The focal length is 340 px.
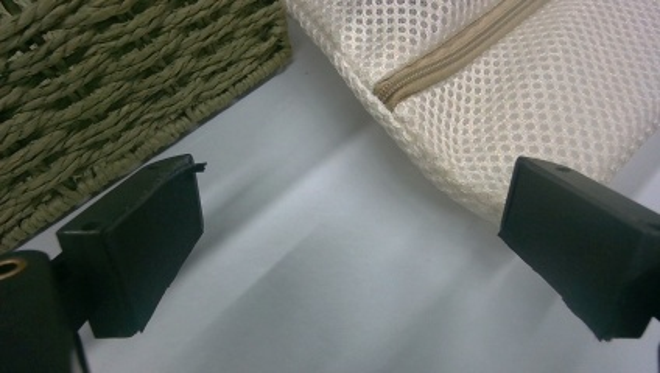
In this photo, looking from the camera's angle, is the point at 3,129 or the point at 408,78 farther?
the point at 408,78

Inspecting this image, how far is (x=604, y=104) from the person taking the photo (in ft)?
0.448

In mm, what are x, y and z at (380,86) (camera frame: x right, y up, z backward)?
(20, 40, -134)

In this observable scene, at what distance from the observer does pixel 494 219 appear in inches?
4.33

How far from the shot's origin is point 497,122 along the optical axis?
0.436 feet

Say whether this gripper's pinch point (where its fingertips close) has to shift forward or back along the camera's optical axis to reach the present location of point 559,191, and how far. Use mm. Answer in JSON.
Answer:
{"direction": "back", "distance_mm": 35}

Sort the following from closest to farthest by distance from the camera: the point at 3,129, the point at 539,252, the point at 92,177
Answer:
the point at 539,252
the point at 3,129
the point at 92,177

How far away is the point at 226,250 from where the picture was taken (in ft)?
0.405

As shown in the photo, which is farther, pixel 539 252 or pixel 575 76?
pixel 575 76

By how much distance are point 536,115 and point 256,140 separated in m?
0.115

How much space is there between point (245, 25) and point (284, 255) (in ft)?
0.314

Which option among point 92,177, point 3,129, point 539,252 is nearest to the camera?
point 539,252

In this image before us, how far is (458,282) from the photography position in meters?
0.115

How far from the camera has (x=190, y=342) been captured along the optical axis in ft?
0.353

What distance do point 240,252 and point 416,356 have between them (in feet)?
0.225

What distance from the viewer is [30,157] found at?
0.365 feet

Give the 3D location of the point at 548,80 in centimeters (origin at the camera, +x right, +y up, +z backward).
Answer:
(9.3, 4.5, -14.2)

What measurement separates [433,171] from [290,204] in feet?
0.181

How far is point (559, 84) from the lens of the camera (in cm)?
14.0

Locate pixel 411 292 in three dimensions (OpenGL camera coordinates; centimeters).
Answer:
(2.7, -3.6, -11.3)

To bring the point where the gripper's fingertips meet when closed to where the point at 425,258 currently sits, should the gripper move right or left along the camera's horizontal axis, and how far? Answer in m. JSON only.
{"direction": "right", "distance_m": 0.029}

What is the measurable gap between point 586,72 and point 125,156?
20.0 cm

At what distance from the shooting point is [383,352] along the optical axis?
0.342 feet

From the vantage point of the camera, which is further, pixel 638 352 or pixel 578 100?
pixel 578 100

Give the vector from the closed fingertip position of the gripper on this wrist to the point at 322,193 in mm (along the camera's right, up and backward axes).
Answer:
(-8, -7, -27)

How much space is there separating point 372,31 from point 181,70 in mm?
78

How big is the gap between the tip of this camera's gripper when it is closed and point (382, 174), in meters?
0.035
